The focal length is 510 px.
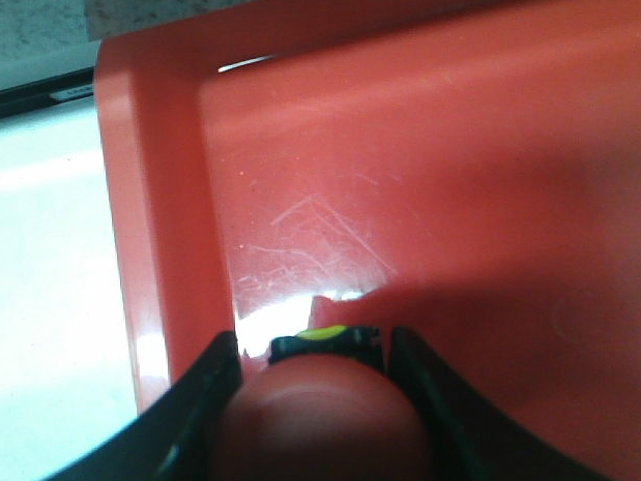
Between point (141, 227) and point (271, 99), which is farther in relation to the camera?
point (271, 99)

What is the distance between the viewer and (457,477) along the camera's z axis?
0.070 m

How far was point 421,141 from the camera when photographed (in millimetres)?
177

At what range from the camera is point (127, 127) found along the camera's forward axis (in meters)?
0.162

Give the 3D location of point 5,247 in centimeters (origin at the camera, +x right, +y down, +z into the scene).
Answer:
(-12.3, 0.3, 20.0)

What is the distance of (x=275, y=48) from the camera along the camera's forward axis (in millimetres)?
171

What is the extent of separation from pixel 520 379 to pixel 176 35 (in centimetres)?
15.2

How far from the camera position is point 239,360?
101mm

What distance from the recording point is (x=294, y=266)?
0.182m

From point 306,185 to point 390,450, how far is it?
11.5 cm

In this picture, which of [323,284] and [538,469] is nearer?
[538,469]

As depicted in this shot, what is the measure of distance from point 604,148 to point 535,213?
0.030 meters

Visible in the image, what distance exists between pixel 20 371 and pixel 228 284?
0.090 m

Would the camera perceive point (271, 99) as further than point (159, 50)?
Yes

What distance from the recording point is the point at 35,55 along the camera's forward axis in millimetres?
164

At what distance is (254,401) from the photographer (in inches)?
3.44

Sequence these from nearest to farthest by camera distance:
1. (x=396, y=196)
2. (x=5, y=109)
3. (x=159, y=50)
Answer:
1. (x=159, y=50)
2. (x=396, y=196)
3. (x=5, y=109)

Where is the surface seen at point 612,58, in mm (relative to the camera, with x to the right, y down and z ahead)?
(95, -60, 169)

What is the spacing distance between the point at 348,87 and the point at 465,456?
140mm

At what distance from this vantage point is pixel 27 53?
0.162 m

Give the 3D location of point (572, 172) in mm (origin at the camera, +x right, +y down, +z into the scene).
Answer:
(82, -22, 169)

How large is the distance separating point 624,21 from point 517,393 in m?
0.127

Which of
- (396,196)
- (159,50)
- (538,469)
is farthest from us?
(396,196)
